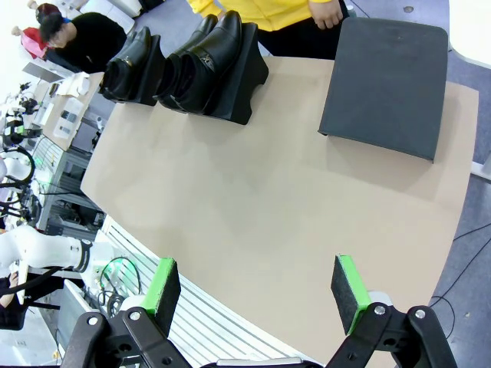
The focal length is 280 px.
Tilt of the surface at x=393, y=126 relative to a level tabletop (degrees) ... 14°
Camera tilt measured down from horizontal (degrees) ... 55°
